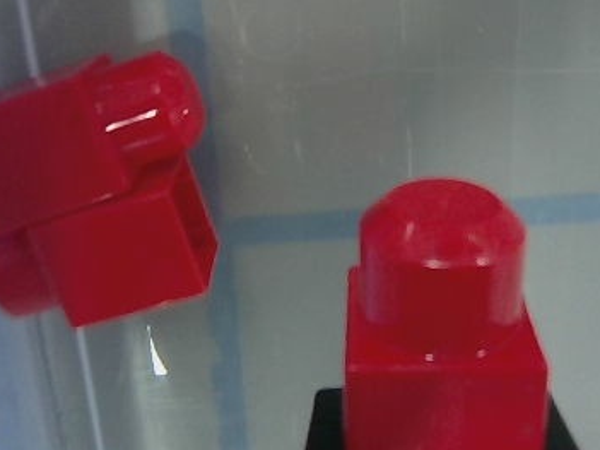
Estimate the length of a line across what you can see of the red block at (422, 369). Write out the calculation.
Real size ≈ 3.1 cm
Opposite edges: (346, 369), (547, 369)
Size in the image = 547 - 346 = 201 px
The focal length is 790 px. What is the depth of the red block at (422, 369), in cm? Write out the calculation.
Distance = focal length * real size / size in the image = 790 * 3.1 / 201 = 12.2 cm
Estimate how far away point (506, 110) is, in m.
0.239
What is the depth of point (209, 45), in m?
0.223
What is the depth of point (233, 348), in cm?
25.5
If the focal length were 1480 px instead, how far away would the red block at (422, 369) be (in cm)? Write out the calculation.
Distance = focal length * real size / size in the image = 1480 * 3.1 / 201 = 22.8 cm
